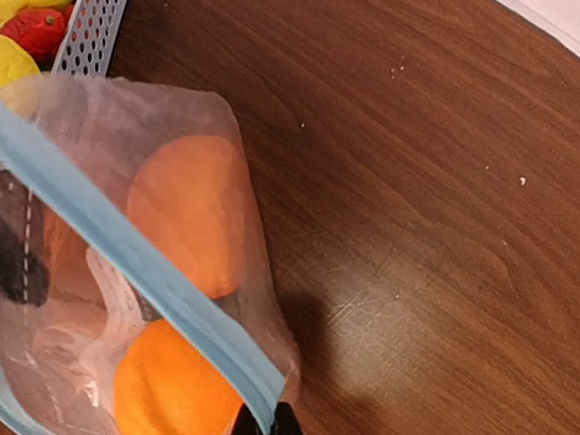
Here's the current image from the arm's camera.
Question: If you measured straight from the spot at (307, 113) to the spot at (542, 235) with a ruler, what would you get?
(a) 128 millimetres
(b) 77 millimetres
(c) 211 millimetres
Answer: (c) 211 millimetres

Question: How much distance separates the camera from the spot at (542, 235)?
(a) 1646 millimetres
(b) 504 millimetres
(c) 279 millimetres
(d) 910 millimetres
Answer: (c) 279 millimetres

Question: For this image, is the spot at (371, 34) less than 700 millimetres away from the camera?
(a) Yes
(b) No
Answer: (a) Yes

Question: What is the depth value of the spot at (88, 29)?
(a) 462 millimetres
(b) 309 millimetres
Answer: (b) 309 millimetres

Question: I want to know how far the spot at (382, 197) is from the camera.
(a) 300 millimetres
(b) 168 millimetres
(c) 535 millimetres
(d) 94 millimetres
Answer: (a) 300 millimetres

Question: Need depth of the spot at (565, 86) from the camera.
(a) 1311 millimetres
(b) 810 millimetres
(c) 309 millimetres
(d) 501 millimetres
Answer: (c) 309 millimetres

Question: Roughly how far is the spot at (382, 197) from the spot at (371, 34) in the actual scene?
(a) 305 millimetres
(b) 153 millimetres
Answer: (b) 153 millimetres

Question: What's the range from the camera to the spot at (307, 113)?
(a) 815 millimetres
(b) 515 millimetres
(c) 325 millimetres
(d) 1290 millimetres
Answer: (c) 325 millimetres

